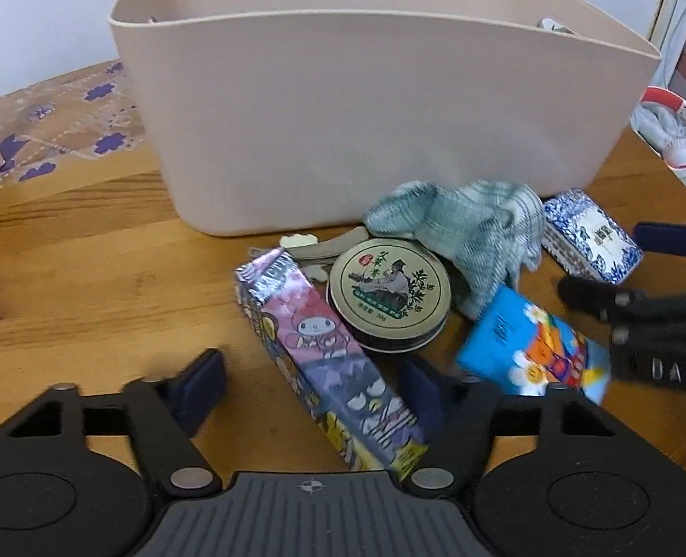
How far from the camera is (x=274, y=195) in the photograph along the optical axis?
0.176 metres

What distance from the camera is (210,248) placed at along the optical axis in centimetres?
20.3

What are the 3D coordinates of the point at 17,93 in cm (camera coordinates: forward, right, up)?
(31.3, -36.5, 20.7)

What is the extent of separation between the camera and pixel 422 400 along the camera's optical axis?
12.9 centimetres

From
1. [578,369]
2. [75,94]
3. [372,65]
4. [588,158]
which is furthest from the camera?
[75,94]

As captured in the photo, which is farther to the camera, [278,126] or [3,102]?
[3,102]

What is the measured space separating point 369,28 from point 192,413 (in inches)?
5.27

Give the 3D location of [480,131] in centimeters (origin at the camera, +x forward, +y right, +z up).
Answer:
(16.5, 6.2, 6.4)

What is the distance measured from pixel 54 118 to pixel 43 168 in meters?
0.083

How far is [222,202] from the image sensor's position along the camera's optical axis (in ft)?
0.577

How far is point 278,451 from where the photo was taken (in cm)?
14.6

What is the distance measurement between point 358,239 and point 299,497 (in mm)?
139

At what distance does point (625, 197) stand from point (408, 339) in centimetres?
24.1

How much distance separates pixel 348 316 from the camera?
160mm

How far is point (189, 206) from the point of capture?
0.593ft

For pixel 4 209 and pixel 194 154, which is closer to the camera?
pixel 194 154

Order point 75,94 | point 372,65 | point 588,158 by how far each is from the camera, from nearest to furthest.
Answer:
point 372,65 < point 588,158 < point 75,94

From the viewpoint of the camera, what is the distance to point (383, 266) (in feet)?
0.572

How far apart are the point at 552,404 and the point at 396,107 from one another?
11.6 cm

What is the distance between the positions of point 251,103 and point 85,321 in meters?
0.132

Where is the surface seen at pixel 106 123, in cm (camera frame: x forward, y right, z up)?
(27.1, -19.0, 12.4)

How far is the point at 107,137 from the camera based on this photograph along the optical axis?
0.259 metres

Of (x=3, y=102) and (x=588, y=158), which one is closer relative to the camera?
(x=588, y=158)
